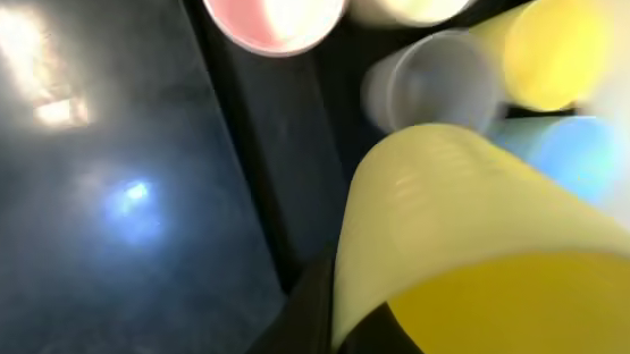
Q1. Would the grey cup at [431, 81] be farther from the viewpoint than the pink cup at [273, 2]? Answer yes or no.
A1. yes

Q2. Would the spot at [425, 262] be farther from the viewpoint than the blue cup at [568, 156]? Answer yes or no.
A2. no

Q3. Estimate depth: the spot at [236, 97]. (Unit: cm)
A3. Roughly 28.0 centimetres.

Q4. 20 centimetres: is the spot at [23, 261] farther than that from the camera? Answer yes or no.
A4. yes

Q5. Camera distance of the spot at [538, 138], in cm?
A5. It's roughly 25.3 centimetres from the lens.

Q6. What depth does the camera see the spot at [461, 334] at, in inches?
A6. Somewhere near 4.8 inches.

